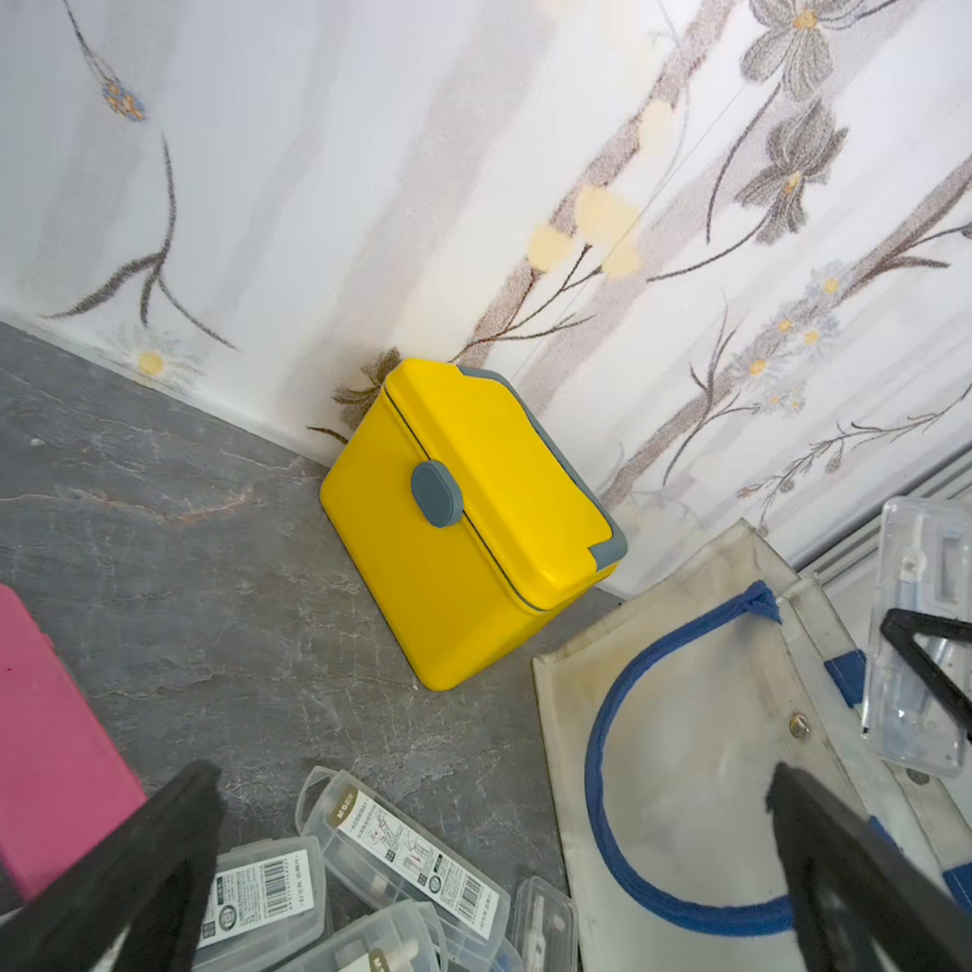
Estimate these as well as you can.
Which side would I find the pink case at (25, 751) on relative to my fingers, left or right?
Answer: left
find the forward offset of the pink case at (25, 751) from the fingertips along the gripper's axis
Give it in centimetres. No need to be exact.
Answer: 10 centimetres
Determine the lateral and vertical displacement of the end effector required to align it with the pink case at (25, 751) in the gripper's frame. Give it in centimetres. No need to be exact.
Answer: 21 centimetres left and 12 centimetres down
